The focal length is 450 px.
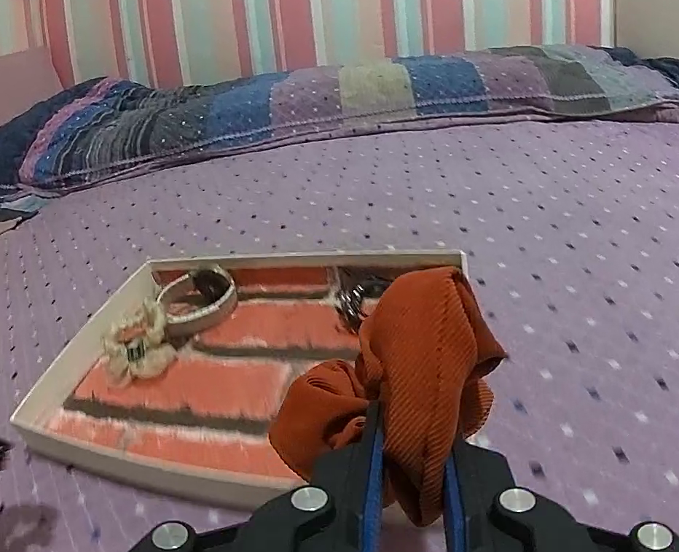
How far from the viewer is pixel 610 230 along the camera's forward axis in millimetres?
437

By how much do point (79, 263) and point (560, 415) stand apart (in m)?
0.655

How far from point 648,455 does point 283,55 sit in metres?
1.639

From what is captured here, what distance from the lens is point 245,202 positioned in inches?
26.73

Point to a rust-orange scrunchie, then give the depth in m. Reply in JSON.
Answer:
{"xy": [429, 350], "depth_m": 0.092}

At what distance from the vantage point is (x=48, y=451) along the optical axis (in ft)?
0.877

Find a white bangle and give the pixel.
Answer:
(202, 295)

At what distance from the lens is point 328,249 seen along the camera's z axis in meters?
0.485

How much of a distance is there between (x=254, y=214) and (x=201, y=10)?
51.36 inches

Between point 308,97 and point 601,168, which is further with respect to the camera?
point 308,97

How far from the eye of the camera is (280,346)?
355 mm

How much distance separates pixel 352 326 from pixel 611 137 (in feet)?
2.482

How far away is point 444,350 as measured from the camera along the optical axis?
91 mm

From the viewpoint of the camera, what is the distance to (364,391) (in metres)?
0.113

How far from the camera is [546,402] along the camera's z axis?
259 millimetres

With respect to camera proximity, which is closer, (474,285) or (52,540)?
(52,540)

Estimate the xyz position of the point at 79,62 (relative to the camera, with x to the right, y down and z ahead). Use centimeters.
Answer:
(-115.2, -91.7, 154.6)

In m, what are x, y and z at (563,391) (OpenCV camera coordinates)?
(0.146, 0.075, 0.263)

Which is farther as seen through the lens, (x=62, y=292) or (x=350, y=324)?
(x=62, y=292)
